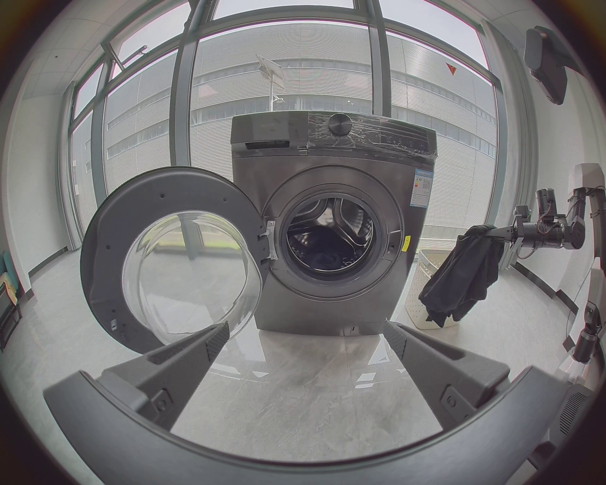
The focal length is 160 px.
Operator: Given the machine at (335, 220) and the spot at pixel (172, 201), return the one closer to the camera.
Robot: The spot at pixel (172, 201).
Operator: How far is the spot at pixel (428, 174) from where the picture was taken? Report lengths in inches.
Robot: ~15.0 inches.
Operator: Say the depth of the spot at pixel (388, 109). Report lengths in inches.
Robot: ~30.9 inches.
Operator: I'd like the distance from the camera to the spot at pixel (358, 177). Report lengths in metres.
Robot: ~0.411 metres.
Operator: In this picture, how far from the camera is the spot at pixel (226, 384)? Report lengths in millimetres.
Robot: ~448 millimetres.
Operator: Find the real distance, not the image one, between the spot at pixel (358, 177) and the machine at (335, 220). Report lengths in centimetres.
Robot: ~35.0 centimetres.
